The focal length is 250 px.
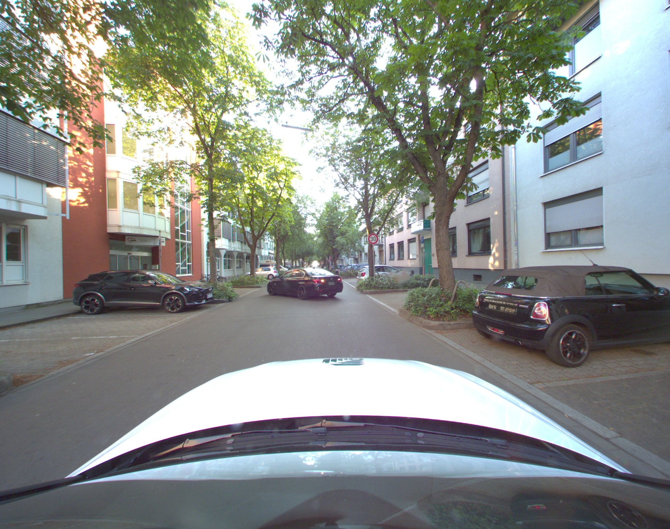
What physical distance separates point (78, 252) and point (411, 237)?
22.6 metres

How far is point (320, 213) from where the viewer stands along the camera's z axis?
3501 cm

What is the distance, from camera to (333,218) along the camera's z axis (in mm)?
37852

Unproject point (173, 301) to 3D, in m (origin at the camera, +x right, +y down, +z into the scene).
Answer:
(-5.96, 1.35, 9.01)

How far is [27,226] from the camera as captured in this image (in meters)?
9.18

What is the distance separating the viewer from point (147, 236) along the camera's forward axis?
585 inches

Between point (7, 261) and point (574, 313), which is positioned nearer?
point (574, 313)

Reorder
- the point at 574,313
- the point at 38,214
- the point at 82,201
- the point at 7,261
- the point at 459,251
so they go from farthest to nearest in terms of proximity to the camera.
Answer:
the point at 459,251 > the point at 82,201 > the point at 7,261 > the point at 38,214 > the point at 574,313

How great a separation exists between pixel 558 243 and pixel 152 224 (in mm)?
20184

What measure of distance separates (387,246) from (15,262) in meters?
29.1

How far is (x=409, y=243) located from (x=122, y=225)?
21755 millimetres

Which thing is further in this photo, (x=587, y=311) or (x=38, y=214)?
(x=38, y=214)

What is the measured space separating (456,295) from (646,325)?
3.15 m

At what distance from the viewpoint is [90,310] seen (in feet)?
28.6

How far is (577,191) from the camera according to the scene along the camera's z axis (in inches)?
345

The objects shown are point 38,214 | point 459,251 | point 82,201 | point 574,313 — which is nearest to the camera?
point 574,313

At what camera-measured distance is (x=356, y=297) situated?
38.9 ft

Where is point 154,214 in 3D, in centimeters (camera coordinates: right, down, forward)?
(-1106, -289, 1496)

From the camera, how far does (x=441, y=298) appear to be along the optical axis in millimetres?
6304

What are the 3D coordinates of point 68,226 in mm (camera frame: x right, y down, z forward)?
(-12043, -1617, 11144)

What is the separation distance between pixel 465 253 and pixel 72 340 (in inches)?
668

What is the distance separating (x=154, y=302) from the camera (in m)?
8.88
